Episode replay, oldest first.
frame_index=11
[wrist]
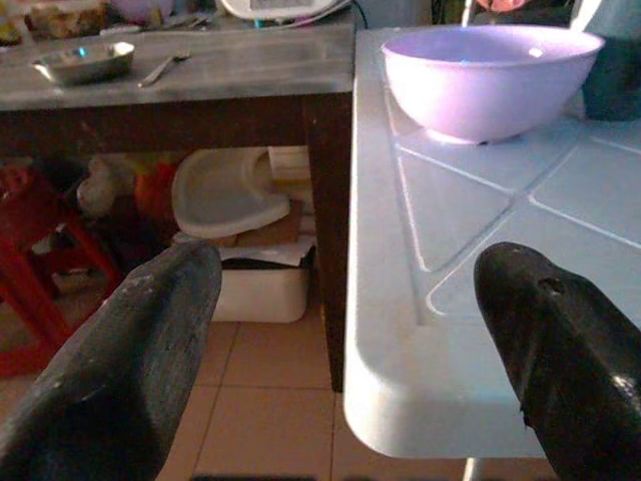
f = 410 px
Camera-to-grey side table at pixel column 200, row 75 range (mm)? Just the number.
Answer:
532
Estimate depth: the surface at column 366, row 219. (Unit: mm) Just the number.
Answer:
228
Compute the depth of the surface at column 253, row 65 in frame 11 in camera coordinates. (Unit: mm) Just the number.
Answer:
555
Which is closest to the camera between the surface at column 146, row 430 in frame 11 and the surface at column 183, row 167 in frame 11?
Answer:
surface at column 146, row 430 in frame 11
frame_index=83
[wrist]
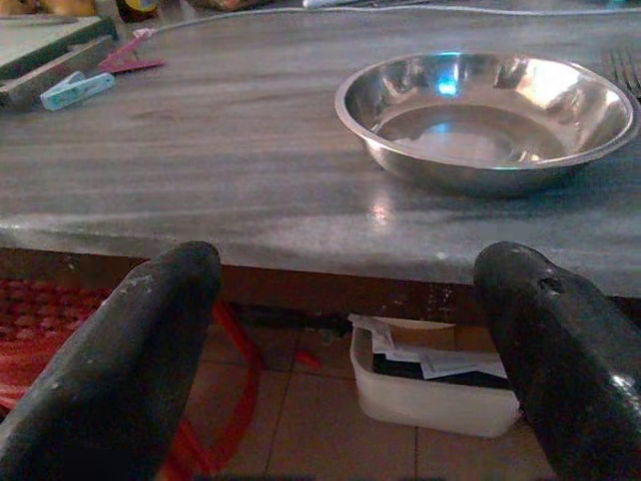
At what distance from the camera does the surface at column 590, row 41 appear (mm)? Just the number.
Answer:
345
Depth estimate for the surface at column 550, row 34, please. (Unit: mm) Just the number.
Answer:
366
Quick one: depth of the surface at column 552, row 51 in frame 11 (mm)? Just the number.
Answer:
309
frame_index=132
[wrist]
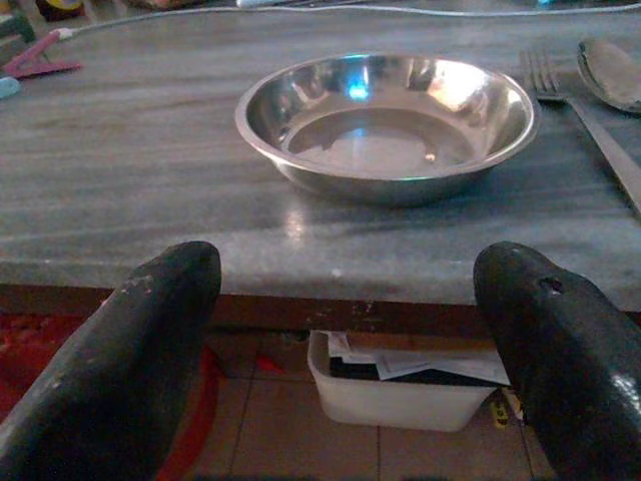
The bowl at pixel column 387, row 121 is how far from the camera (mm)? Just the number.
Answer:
238
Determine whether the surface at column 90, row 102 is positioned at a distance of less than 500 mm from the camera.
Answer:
Yep.
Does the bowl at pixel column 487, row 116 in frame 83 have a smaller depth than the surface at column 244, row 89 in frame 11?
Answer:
Yep.
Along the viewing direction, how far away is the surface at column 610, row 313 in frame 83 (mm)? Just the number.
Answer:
66
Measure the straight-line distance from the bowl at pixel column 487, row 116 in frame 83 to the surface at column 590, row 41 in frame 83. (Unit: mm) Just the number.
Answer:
190
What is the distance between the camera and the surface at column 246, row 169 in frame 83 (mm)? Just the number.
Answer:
231
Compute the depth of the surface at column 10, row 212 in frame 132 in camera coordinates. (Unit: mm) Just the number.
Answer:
201
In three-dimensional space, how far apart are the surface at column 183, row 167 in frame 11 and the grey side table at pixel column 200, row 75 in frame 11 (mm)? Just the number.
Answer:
671
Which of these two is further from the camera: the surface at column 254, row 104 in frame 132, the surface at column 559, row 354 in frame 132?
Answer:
surface at column 254, row 104 in frame 132
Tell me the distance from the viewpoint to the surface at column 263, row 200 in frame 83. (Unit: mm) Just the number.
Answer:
208
